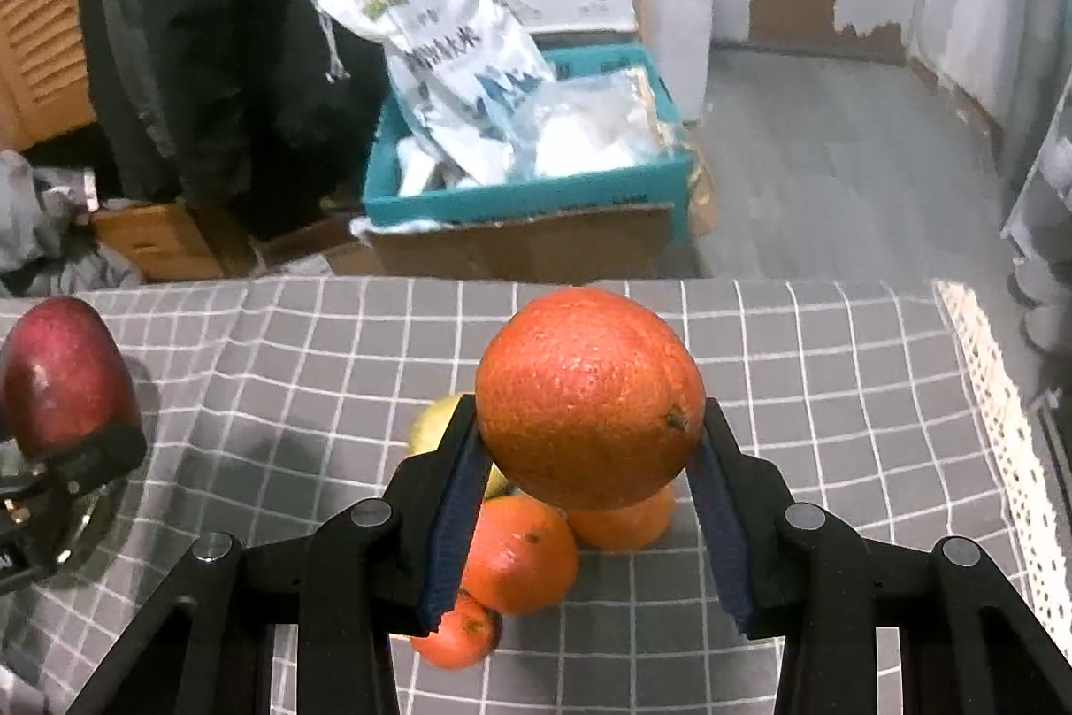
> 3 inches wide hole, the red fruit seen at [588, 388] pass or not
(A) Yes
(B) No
A
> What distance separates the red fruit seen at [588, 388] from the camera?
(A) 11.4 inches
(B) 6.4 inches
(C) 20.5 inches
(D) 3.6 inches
D
